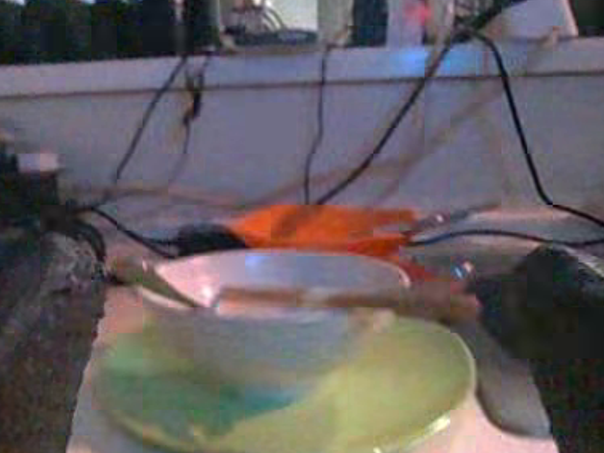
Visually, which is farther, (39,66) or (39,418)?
(39,66)

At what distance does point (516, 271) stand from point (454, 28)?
694 mm

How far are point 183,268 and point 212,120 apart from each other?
0.377m

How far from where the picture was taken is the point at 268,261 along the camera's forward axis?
0.457 metres

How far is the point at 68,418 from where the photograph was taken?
0.084 metres

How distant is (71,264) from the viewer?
3.49 inches

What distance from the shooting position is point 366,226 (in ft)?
2.215

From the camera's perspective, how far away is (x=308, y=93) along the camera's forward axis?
753 millimetres

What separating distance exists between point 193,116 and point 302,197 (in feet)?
0.536

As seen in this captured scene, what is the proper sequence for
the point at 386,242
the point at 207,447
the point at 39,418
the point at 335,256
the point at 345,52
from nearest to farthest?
the point at 39,418
the point at 207,447
the point at 335,256
the point at 386,242
the point at 345,52

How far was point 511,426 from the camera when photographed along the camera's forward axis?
13.84 inches

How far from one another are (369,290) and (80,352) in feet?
1.067

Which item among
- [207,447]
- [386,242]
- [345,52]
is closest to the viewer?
[207,447]

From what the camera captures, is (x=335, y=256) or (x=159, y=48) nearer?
(x=335, y=256)

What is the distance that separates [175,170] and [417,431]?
0.536 meters

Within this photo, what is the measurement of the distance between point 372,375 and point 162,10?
0.583 meters

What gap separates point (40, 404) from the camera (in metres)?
0.076

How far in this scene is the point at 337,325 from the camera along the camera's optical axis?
0.313 m

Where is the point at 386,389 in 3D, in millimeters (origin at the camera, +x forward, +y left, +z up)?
(382, -49, -95)

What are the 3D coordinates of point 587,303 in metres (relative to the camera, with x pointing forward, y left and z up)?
(0.083, -0.035, -0.010)

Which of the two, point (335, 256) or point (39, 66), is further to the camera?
point (39, 66)

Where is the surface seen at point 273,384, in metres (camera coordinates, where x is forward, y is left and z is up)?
(0.337, 0.016, -0.083)

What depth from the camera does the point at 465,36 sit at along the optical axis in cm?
73.9
